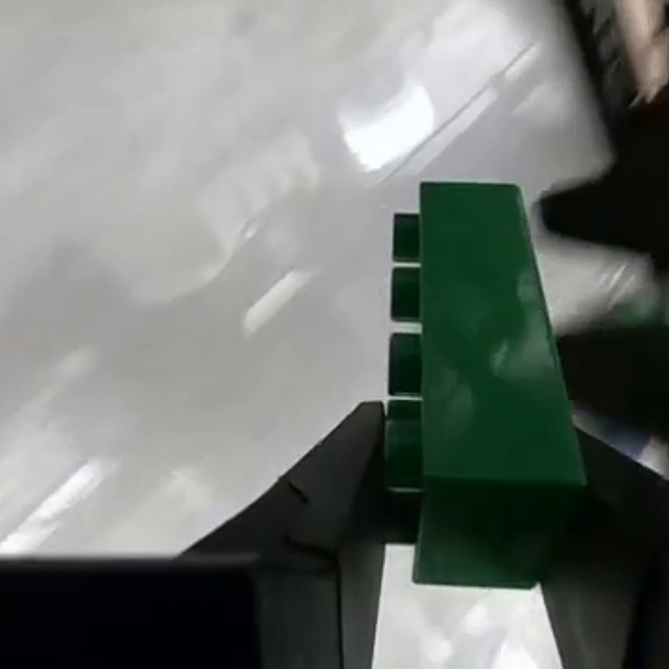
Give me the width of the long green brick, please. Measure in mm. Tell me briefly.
roughly 19 mm
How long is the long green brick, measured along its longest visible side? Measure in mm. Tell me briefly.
68 mm end to end.
